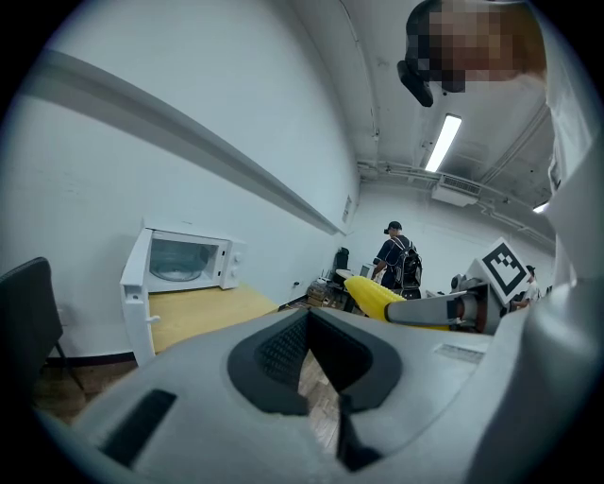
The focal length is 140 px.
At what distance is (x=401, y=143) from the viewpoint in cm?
208.0

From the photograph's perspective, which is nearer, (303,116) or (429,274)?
(303,116)

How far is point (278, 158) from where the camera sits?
3.444 ft

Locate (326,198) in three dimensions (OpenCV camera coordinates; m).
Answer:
(0.315, -0.614, 2.005)

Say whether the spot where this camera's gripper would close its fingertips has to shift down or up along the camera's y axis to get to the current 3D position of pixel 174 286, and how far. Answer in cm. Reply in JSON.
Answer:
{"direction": "down", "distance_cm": 13.7}

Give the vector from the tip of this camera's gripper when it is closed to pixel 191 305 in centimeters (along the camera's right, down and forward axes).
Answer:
(-44.5, 20.0, 32.6)

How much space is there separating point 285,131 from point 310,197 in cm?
77.6

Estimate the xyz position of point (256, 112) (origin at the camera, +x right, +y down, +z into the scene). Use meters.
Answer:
(-0.325, -0.868, 0.742)

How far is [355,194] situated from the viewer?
11.351ft

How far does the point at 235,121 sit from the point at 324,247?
2.467 meters

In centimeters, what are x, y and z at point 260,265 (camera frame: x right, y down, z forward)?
(-45.1, 25.3, 140.0)

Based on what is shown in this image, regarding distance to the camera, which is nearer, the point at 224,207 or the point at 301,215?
the point at 224,207

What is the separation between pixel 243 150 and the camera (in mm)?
775

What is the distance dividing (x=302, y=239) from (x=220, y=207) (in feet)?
4.129

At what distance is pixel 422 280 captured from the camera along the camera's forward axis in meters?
2.827

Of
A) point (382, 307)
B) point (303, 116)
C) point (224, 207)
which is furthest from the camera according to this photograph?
point (303, 116)

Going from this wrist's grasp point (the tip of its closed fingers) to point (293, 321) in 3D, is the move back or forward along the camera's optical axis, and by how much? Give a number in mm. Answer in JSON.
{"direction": "back", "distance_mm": 26}

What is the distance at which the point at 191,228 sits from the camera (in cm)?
63.0

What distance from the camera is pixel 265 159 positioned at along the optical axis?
0.947 metres

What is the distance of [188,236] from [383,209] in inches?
157.81

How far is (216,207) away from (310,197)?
103.6 cm

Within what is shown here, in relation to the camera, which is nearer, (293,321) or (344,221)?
(293,321)

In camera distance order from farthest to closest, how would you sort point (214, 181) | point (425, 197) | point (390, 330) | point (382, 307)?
point (425, 197), point (214, 181), point (382, 307), point (390, 330)

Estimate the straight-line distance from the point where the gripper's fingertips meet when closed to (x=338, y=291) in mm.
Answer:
3405

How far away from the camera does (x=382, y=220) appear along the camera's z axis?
3.428 m

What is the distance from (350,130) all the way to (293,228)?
2.151 meters

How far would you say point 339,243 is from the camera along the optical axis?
3.505m
